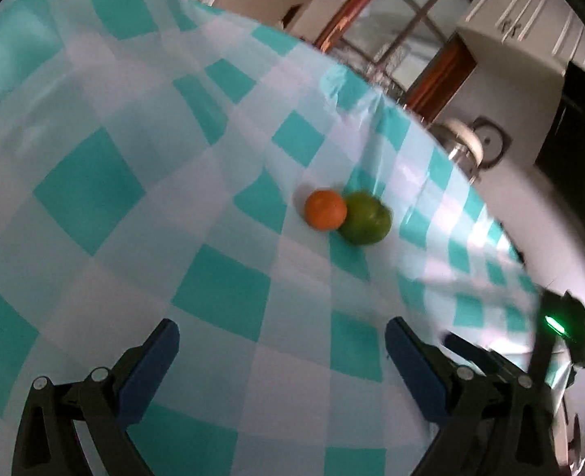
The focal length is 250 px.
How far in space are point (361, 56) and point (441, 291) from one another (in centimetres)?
136.7

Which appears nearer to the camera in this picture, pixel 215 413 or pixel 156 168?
pixel 215 413

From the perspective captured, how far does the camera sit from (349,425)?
0.425 feet

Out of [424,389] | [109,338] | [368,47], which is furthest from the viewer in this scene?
[368,47]

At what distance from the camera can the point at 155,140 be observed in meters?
0.133

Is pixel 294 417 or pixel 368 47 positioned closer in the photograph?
pixel 294 417

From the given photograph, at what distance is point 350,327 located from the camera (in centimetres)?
19.7

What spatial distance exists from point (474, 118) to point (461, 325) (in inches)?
51.55

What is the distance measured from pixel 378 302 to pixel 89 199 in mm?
265

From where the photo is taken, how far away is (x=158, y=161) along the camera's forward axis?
0.466 ft

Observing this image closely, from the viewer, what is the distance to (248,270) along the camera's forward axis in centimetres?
18.0

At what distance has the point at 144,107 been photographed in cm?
11.6

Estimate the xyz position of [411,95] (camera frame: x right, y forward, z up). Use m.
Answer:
(0.742, 1.253, 0.890)

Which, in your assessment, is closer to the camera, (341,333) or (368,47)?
(341,333)

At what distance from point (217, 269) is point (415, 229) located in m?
0.314

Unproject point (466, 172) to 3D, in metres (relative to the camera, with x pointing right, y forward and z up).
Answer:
(0.743, 0.859, 0.290)

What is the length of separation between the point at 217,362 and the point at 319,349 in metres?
0.076

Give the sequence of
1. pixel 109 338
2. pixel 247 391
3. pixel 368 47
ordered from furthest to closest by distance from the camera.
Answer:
pixel 368 47, pixel 247 391, pixel 109 338

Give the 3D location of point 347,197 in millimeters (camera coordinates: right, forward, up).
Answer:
(64, 285, 47)

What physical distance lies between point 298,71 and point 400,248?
0.283m

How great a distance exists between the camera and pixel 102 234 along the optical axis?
0.399 ft

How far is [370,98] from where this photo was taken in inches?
11.69

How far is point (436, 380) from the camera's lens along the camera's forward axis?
0.063 metres
